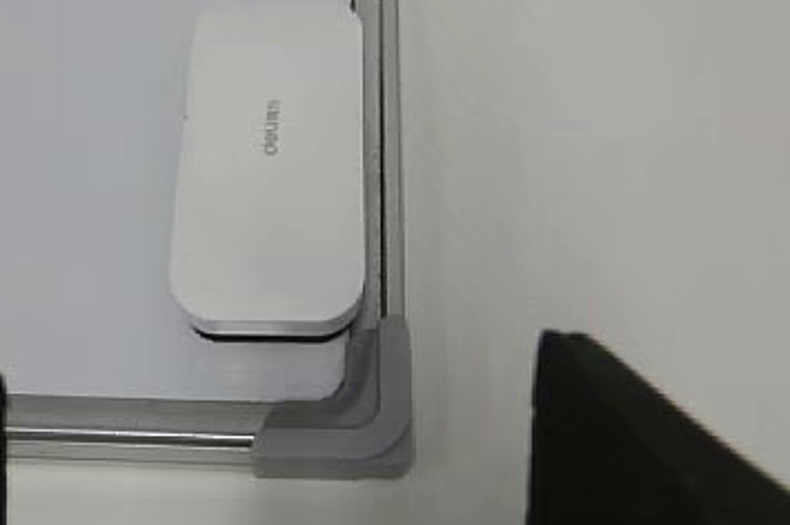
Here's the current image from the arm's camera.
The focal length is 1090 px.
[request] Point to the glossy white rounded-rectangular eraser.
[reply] column 268, row 174
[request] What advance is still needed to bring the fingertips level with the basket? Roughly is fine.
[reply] I can't see the basket here.
